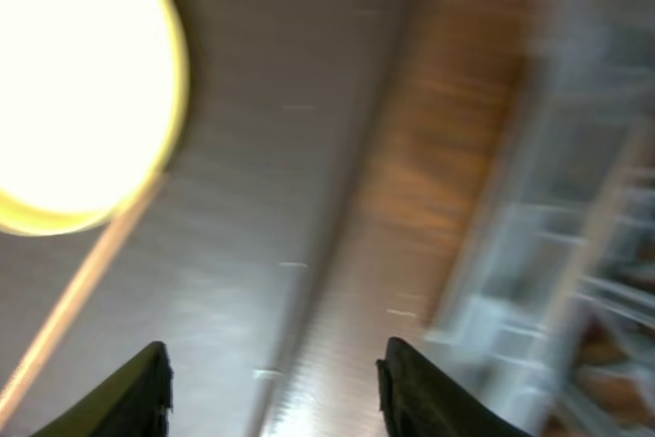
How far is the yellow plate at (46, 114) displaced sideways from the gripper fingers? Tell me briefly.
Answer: It's 0.152 m left.
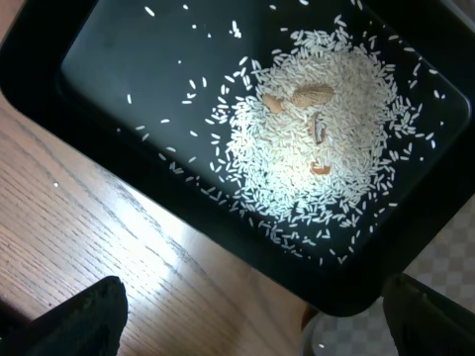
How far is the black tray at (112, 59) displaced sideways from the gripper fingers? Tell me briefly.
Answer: It's 0.092 m left.
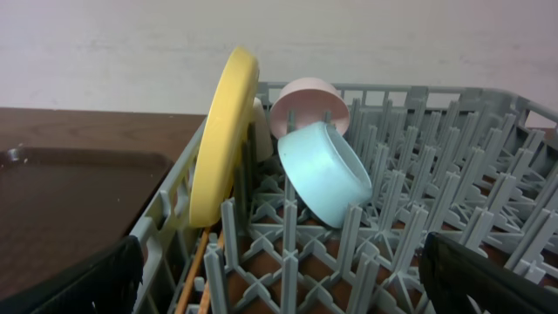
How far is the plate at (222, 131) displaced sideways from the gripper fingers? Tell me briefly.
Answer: It's 0.040 m left.
